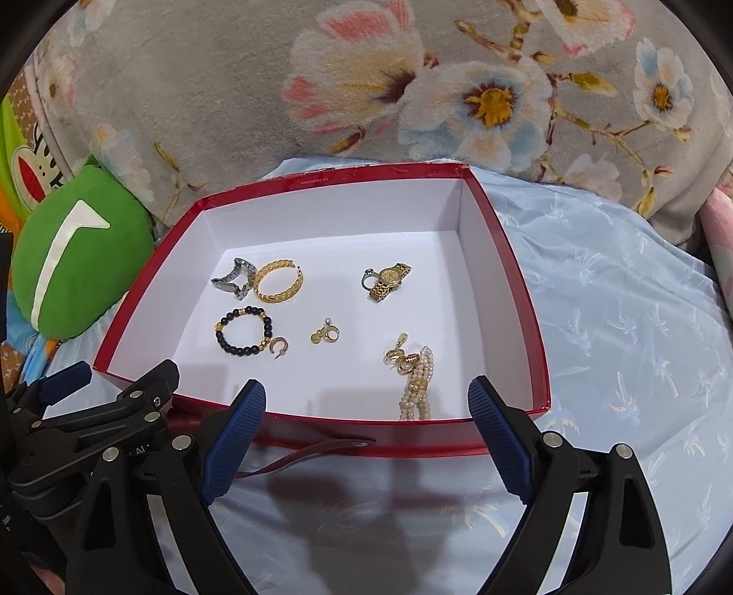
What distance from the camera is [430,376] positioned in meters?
0.210

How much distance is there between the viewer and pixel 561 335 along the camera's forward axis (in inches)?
9.01

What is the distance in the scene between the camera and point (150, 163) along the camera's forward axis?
31.8 centimetres

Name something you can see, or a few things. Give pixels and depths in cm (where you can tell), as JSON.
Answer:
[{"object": "red strap", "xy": [321, 451]}, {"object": "pearl strand", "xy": [417, 389]}, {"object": "gold watch", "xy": [389, 279], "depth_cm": 27.0}, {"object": "blue sheet", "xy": [631, 329]}, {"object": "grey floral blanket", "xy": [412, 92], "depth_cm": 26.8}, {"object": "red box", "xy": [513, 274], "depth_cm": 16.5}]

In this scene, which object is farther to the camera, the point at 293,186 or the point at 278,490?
the point at 293,186

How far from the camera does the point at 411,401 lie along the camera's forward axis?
199 millimetres

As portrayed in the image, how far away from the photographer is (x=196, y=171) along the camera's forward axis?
0.347m

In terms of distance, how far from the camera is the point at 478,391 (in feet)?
0.321

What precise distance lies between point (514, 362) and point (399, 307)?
12.7 centimetres

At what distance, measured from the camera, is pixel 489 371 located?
20.5cm

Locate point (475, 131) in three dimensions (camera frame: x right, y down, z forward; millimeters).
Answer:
(141, -232, 301)

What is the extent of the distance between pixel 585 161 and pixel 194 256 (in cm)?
57.0

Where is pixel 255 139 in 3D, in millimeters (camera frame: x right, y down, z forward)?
(-158, -237, 326)

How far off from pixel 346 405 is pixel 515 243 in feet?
0.842

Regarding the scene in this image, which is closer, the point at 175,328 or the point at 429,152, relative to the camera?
the point at 175,328

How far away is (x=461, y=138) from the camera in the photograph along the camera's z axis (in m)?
0.316

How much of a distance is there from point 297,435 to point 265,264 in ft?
0.758
